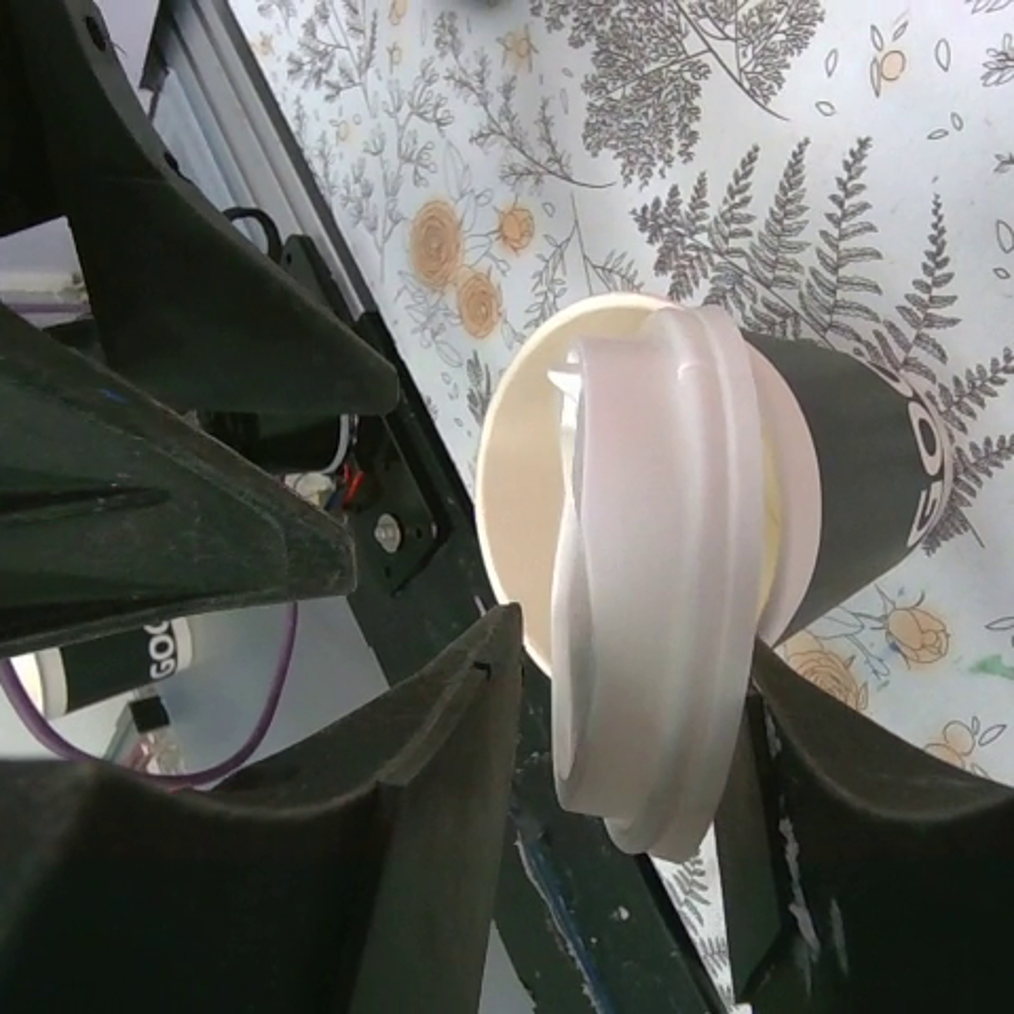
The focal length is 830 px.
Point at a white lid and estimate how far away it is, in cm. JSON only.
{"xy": [655, 590], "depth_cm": 10.3}
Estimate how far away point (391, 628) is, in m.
0.45
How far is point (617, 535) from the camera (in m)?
0.10
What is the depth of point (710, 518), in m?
0.10
